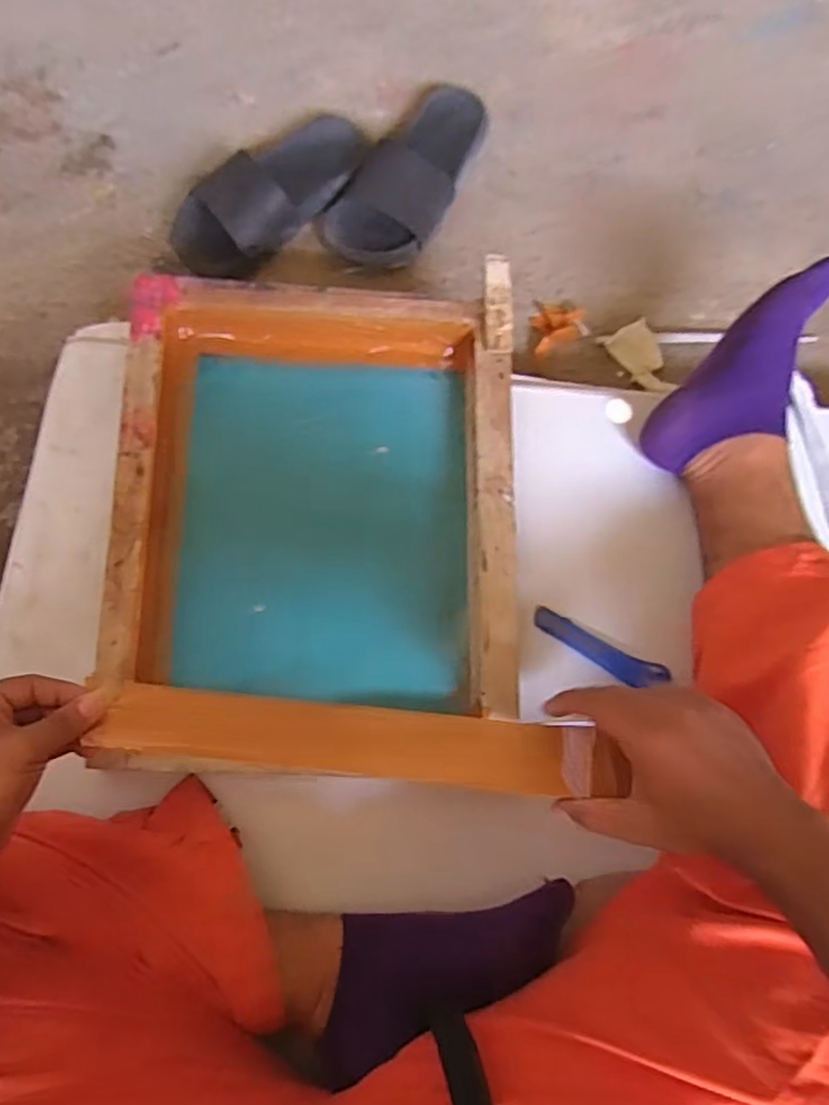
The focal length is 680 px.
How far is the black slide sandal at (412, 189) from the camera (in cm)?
80.8
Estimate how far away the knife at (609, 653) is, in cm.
65.7
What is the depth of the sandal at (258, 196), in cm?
78.9
